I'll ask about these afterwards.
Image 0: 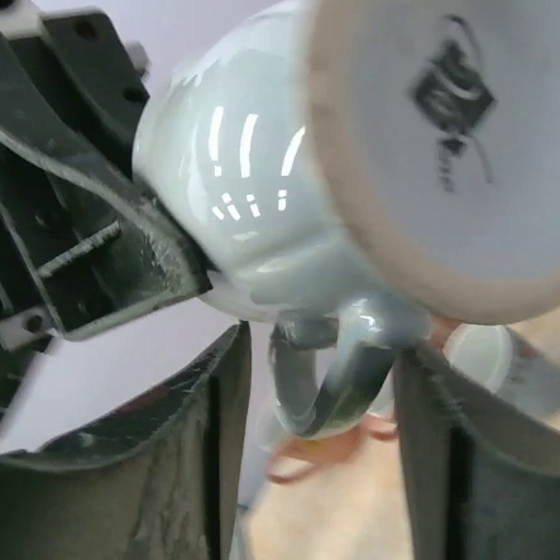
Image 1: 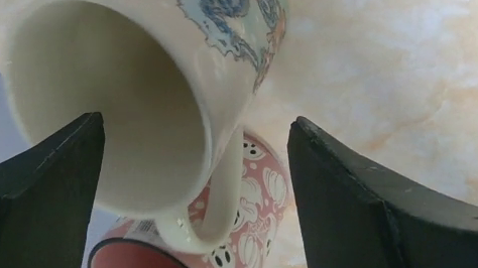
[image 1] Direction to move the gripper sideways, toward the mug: left.
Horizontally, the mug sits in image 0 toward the right.
